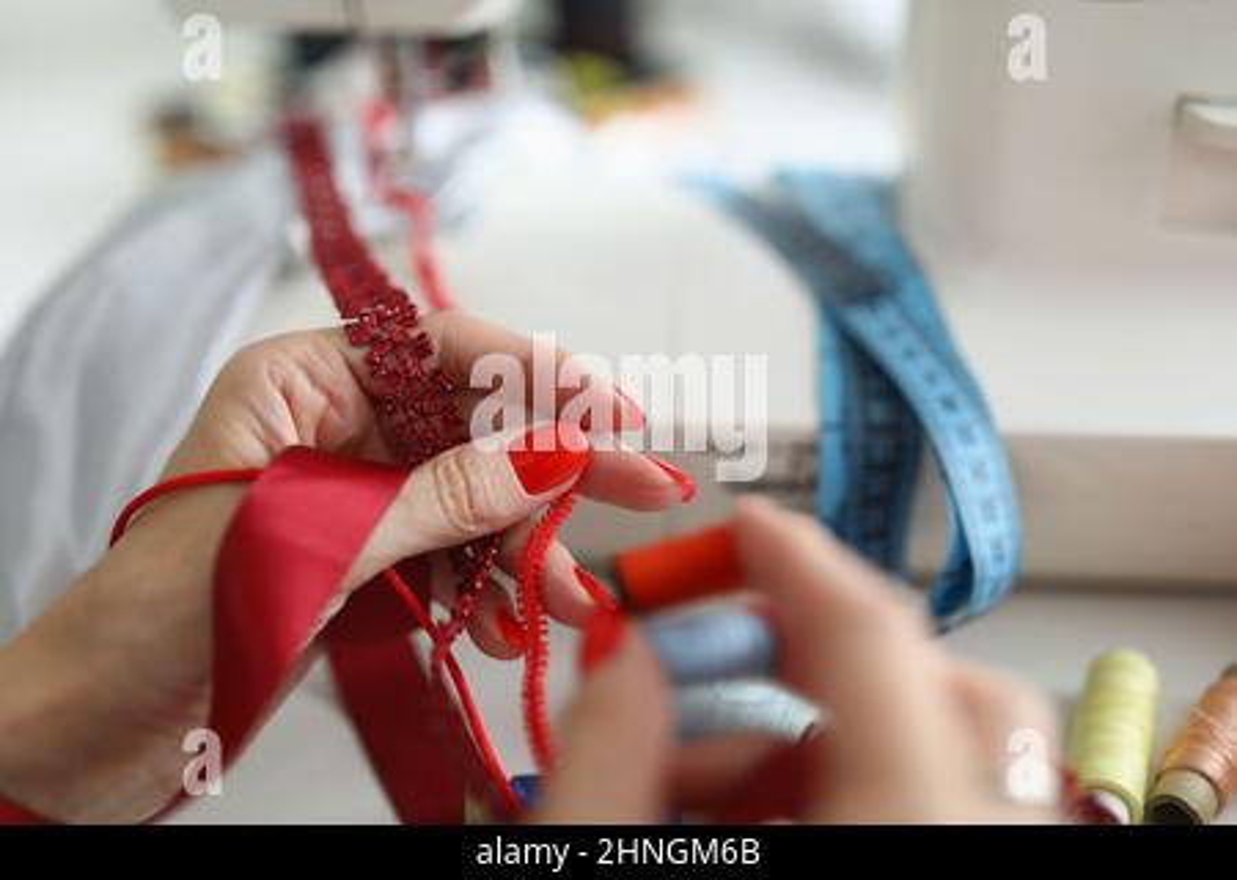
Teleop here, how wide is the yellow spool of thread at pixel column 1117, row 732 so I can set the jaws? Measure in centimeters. The real-world width of the yellow spool of thread at pixel column 1117, row 732 is close to 3 centimeters.
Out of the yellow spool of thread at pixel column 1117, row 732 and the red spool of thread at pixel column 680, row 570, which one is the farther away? Seen from the camera, of the yellow spool of thread at pixel column 1117, row 732 and the red spool of thread at pixel column 680, row 570 the further one is the yellow spool of thread.
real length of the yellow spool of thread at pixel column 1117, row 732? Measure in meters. Tip to tip, the yellow spool of thread at pixel column 1117, row 732 measures about 0.06 meters.
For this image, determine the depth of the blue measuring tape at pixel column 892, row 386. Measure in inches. Relative to the camera, the blue measuring tape at pixel column 892, row 386 sits at a depth of 31 inches.
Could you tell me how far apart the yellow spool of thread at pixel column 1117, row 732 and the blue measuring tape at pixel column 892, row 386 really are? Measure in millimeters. A string stretched from the yellow spool of thread at pixel column 1117, row 732 to the blue measuring tape at pixel column 892, row 386 would measure 160 millimeters.
